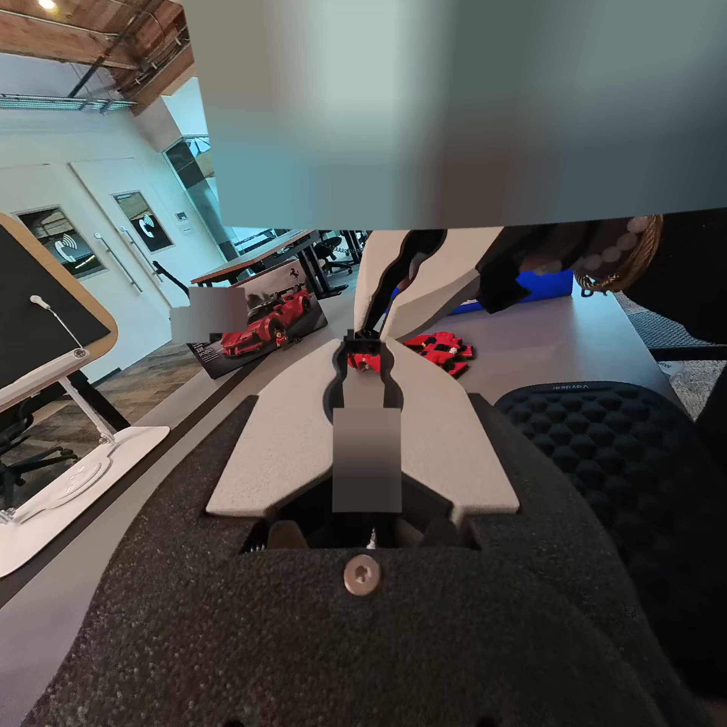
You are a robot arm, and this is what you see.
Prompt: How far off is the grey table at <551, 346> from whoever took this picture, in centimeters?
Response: Around 33.5 centimeters.

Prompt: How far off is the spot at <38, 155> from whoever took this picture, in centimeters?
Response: Around 353.7 centimeters.

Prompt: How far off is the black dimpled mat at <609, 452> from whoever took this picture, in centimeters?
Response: Around 19.6 centimeters.

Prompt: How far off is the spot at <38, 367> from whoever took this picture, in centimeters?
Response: Around 38.6 centimeters.

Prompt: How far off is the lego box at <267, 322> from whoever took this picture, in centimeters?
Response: Around 61.2 centimeters.

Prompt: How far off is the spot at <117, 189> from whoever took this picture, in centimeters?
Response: Around 421.8 centimeters.

